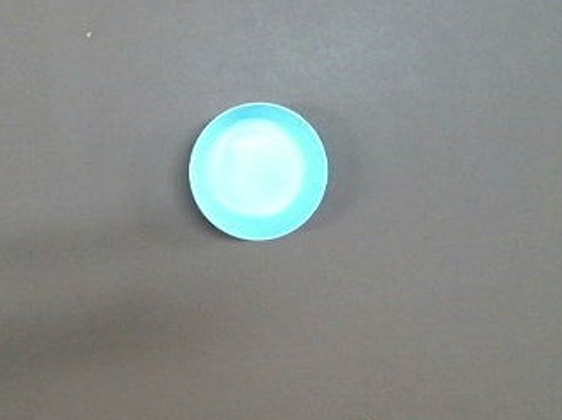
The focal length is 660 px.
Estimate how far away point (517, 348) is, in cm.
61.6
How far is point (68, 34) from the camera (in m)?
0.60
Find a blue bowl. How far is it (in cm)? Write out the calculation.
Position in the image: (259, 174)
Edges: (189, 172), (328, 172)
Size in the image = 328 - 189 = 139 px
True size ~ 12.1 cm
Distance = focal length * true size / size in the image = 660 * 12.1 / 139 = 57.5 cm
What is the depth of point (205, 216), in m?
0.61
